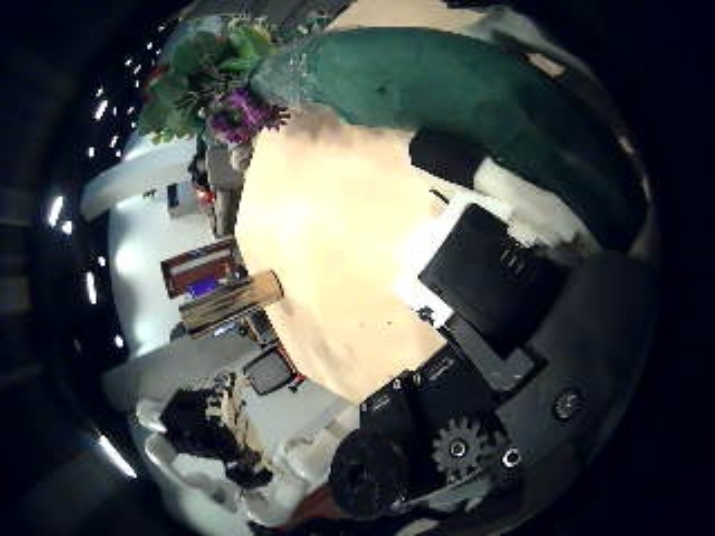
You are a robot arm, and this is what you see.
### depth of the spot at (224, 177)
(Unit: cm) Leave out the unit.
190

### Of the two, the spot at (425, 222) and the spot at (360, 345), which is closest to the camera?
spot at (425, 222)

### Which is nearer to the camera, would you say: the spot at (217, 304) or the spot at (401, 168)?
spot at (401, 168)

